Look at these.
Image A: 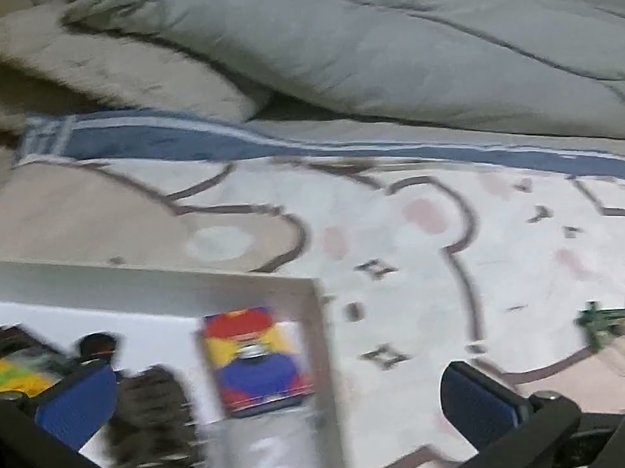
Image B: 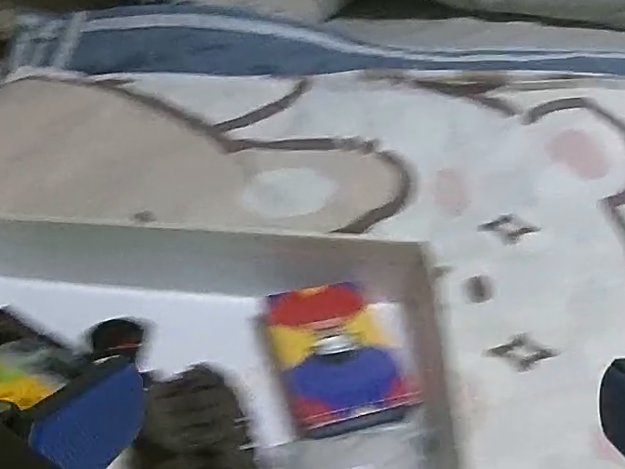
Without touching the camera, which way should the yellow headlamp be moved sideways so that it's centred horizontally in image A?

right

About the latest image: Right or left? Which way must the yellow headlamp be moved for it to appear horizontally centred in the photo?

right

